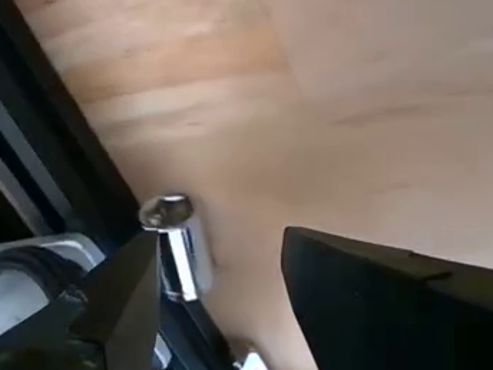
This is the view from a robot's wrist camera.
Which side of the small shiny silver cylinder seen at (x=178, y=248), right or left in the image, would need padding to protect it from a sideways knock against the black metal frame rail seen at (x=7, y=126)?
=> left
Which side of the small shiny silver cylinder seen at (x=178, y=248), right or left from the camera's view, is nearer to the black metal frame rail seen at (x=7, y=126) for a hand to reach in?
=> left
